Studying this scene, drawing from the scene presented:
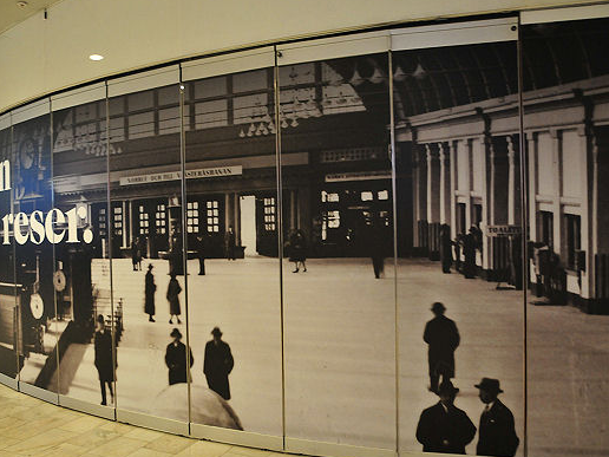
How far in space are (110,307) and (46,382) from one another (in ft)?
4.75

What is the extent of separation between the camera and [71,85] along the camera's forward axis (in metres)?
5.01

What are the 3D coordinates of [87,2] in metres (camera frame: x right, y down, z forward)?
(-2.18, -2.27, 4.83)

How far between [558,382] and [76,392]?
4.56m

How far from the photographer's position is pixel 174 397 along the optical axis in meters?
4.43

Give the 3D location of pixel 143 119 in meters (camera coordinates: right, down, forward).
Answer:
(-1.53, -1.03, 4.58)

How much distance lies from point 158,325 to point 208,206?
1.23m

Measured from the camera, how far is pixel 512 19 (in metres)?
3.64

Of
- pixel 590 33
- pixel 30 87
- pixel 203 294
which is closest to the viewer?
pixel 590 33

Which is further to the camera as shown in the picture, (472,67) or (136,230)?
(136,230)

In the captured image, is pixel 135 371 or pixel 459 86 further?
pixel 135 371

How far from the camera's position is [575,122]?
3.54 metres

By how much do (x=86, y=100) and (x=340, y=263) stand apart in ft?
10.4

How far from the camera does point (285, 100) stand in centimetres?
403

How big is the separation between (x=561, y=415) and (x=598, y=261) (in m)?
1.14

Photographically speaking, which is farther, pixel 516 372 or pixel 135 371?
pixel 135 371

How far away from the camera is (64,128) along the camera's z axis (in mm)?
5164

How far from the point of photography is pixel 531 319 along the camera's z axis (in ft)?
11.8

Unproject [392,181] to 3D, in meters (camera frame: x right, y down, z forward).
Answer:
(0.68, -0.37, 3.80)

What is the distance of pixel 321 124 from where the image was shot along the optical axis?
12.9ft

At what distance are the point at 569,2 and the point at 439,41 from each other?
0.93 m

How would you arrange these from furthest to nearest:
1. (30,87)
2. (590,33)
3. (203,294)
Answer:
(30,87)
(203,294)
(590,33)

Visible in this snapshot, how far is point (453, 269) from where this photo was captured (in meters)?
3.70
